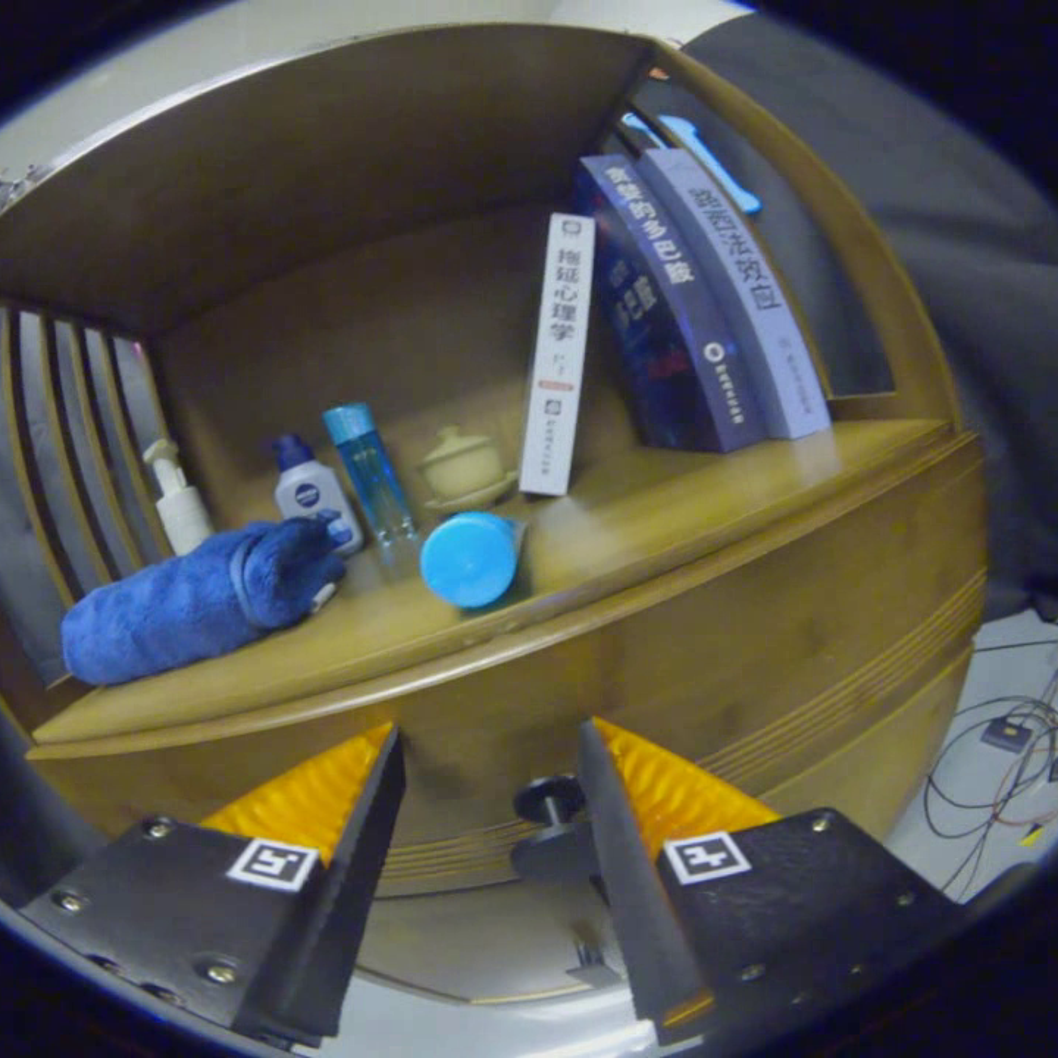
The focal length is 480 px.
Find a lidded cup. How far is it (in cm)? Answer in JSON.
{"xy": [463, 466], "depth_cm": 37.6}
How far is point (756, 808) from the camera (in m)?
0.080
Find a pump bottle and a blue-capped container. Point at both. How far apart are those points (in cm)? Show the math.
Pump bottle: at (178, 498), depth: about 37.1 cm
Blue-capped container: at (472, 560), depth: about 14.4 cm
Gap across the image: about 28.9 cm
Depth gap = 37.1 - 14.4 = 22.7 cm
Distance = sqrt(gap across the image^2 + depth gap^2) = sqrt(28.9^2 + 22.7^2) = 36.7 cm
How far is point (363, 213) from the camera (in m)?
0.352
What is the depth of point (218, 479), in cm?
46.2
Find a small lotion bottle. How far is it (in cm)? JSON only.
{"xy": [309, 487], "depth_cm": 40.8}
